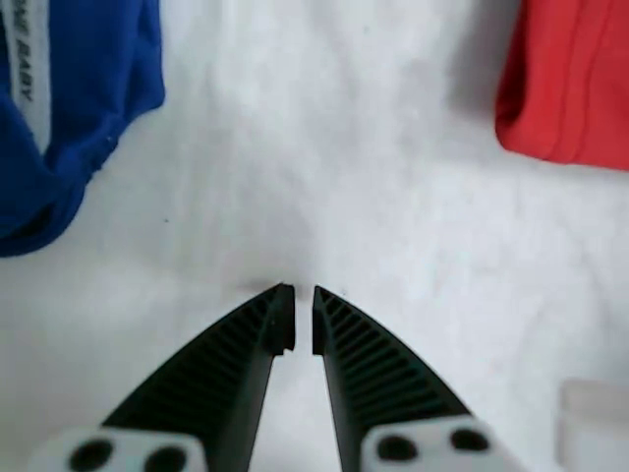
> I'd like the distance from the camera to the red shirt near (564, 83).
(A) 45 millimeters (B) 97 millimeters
(B) 97 millimeters
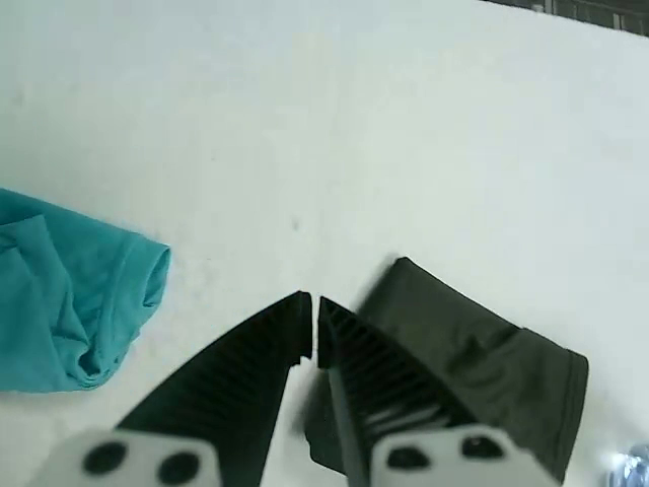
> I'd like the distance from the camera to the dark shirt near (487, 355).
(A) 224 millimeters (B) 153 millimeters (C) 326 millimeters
(C) 326 millimeters
